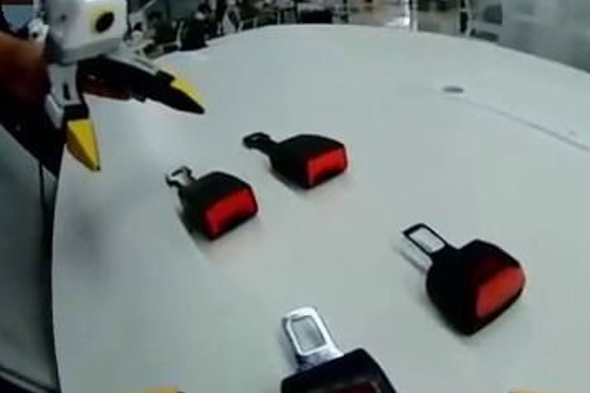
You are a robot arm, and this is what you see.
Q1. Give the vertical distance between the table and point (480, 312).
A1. Roughly 1.9 cm

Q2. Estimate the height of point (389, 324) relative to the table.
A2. Roughly 0.0 cm

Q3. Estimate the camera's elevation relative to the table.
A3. Roughly 17.1 cm

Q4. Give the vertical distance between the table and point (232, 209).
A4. Roughly 2.1 cm

